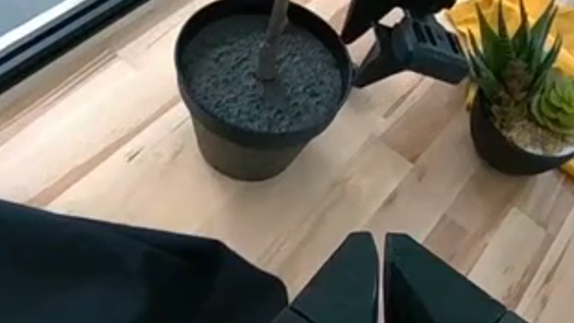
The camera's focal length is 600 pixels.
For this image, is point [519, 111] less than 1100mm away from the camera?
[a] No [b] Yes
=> b
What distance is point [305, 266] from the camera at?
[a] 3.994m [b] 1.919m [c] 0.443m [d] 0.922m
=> c
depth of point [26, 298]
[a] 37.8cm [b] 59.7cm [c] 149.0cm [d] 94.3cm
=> a
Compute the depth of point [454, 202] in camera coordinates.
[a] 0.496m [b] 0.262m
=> a
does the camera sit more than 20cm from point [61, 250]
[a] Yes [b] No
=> a
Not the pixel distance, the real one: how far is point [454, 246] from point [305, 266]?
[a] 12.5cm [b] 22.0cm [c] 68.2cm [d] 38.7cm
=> a
